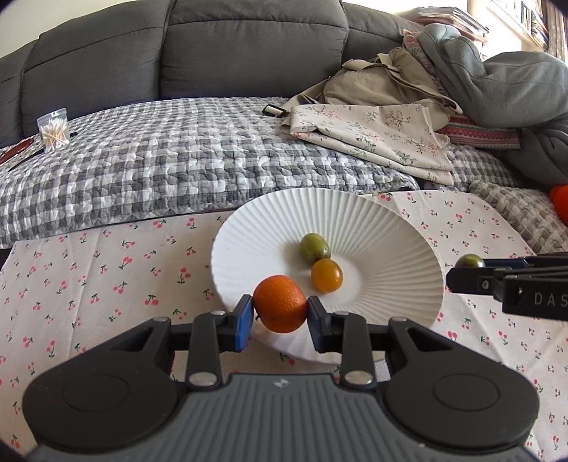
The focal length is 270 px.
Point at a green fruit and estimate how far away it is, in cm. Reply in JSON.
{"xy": [314, 247], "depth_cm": 25.4}
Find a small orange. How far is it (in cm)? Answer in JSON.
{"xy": [279, 300], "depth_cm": 13.8}
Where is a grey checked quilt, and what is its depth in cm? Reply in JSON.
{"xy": [154, 159], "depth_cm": 32.1}
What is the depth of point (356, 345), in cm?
7.7
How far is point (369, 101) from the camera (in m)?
0.554
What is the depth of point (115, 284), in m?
0.233
